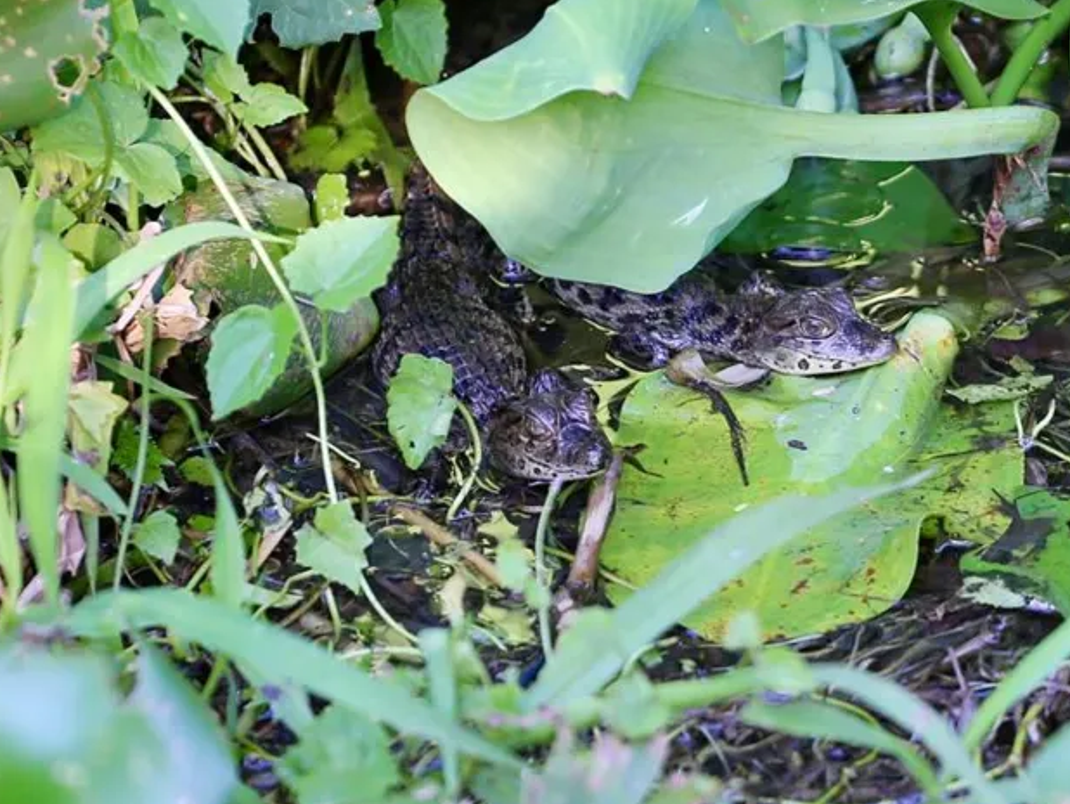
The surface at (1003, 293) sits 0.713 meters from the camera.
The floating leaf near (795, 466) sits 0.663 meters from the camera.
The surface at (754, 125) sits 0.652 meters from the camera.
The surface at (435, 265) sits 0.748 meters from the camera.
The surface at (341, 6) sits 0.672 meters from the camera.
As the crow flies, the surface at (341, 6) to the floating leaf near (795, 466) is 0.159 meters.
